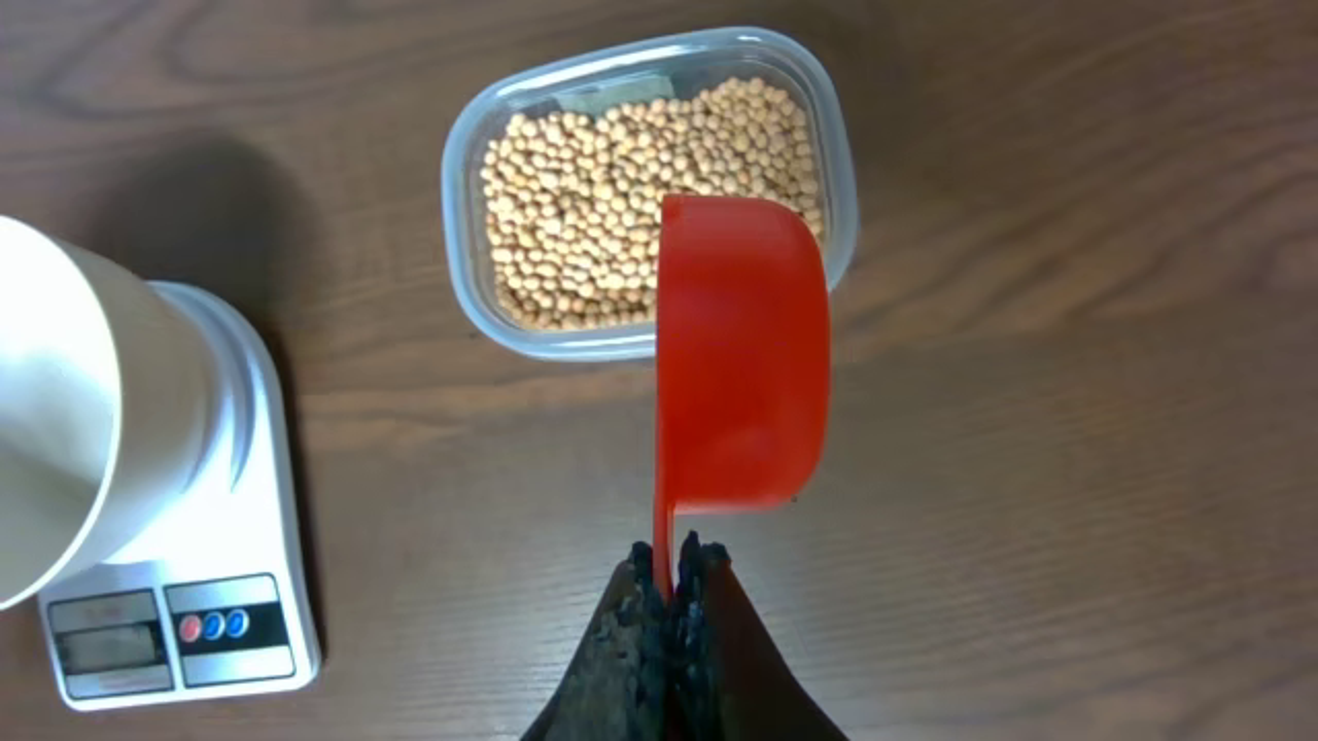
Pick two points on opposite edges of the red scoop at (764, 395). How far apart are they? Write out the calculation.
True size ~ 2.5 cm
Edges: (658, 394), (827, 397)
Size in the image = sqrt((827 - 658)**2 + (397 - 394)**2) = 169 px
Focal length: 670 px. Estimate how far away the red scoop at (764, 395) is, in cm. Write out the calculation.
Depth = focal length * true size / size in the image = 670 * 2.5 / 169 = 9.9 cm
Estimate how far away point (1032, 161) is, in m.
0.30
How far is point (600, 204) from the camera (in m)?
0.28
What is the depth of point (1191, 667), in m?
0.28
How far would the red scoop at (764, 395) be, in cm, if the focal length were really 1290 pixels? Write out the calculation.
Depth = focal length * true size / size in the image = 1290 * 2.5 / 169 = 19.1 cm
